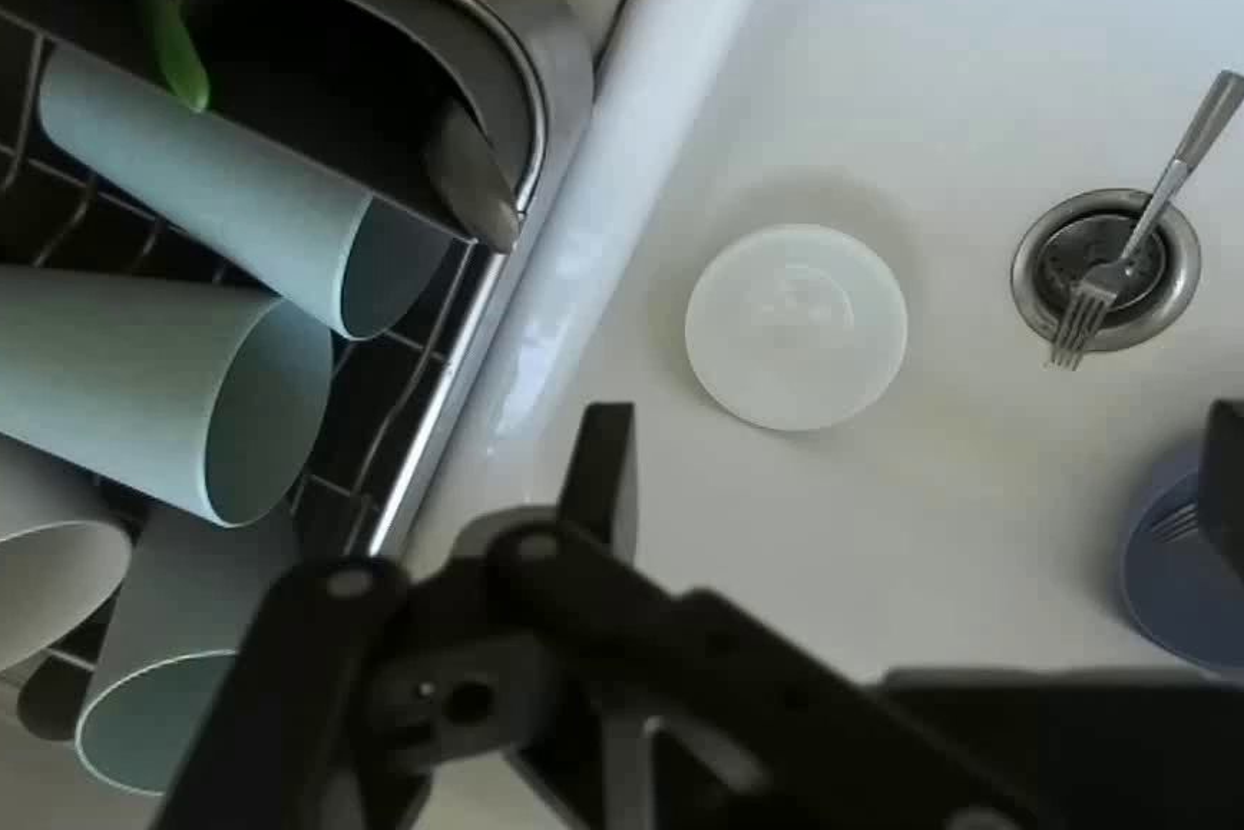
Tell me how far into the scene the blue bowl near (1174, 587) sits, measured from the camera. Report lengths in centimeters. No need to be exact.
69 centimeters, roughly.
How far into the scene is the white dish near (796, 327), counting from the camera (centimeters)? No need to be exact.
Around 65 centimeters.
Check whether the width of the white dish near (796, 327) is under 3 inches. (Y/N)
N
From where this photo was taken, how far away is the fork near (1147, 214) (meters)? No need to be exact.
That's 0.64 meters.
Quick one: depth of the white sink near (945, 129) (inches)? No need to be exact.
Close to 25 inches.
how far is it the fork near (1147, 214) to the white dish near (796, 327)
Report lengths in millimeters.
That's roughly 224 millimeters.
